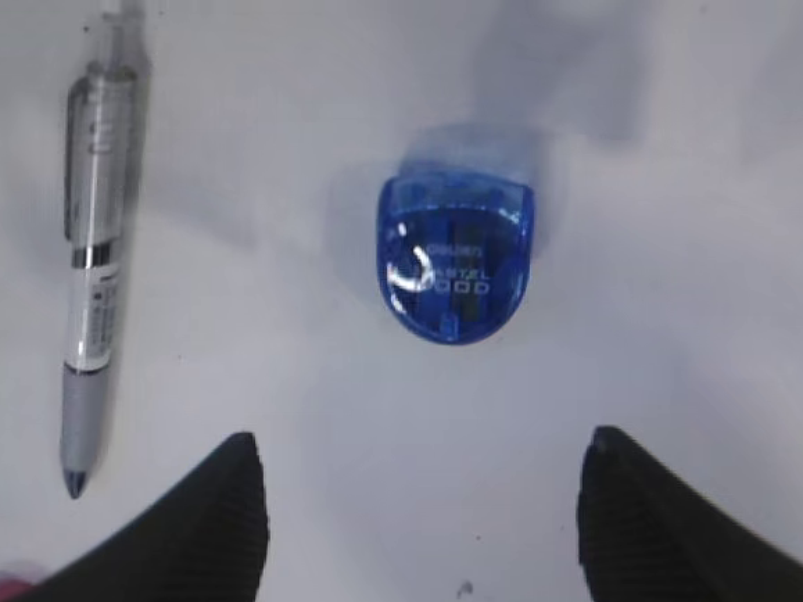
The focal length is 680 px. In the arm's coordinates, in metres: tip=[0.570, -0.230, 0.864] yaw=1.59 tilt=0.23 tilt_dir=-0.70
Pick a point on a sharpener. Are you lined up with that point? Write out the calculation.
Sharpener: pixel (456, 275)
Going straight down, the gripper lands at: (444, 303)
Gap right in the picture ≈ 0.003 m
Gap up in the picture ≈ 0.007 m
Picture right, in the arm's axes = (cos(yaw), sin(yaw)) = (cos(1.59), sin(1.59)) = (-0.019, 1.000)
Picture up, in the arm's axes = (-sin(yaw), cos(yaw)) = (-1.000, -0.019)
Move = gap right · picture right + gap up · picture up = 0.003 · (-0.019, 1.000) + 0.007 · (-1.000, -0.019) = (-0.007, 0.003) m
New position = tip + move = (0.570, -0.230) + (-0.007, 0.003) = (0.563, -0.227) m
Distance to move = √((-0.007)² + 0.003²) = 0.008 m
Lined up (within 0.02 m)? 0.008 < 0.02, so yes
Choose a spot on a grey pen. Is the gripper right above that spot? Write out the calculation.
Grey pen: pixel (96, 264)
Going straight down, the gripper lands at: (444, 303)
Gap right in the picture ≈ -0.091 m
Gap up in the picture ≈ -0.003 m
Picture right, in the arm's axes = (cos(yaw), sin(yaw)) = (cos(1.59), sin(1.59)) = (-0.019, 1.000)
Picture up, in the arm's axes = (-sin(yaw), cos(yaw)) = (-1.000, -0.019)
Move = gap right · picture right + gap up · picture up = -0.091 · (-0.019, 1.000) + (-0.003) · (-1.000, -0.019) = (0.005, -0.091) m
New position = tip + move = (0.570, -0.230) + (0.005, -0.091) = (0.575, -0.321) m
Distance to move = √(0.005² + (-0.091)²) = 0.091 m
Lined up (within 0.02 m)? 0.091 ≥ 0.02, so no
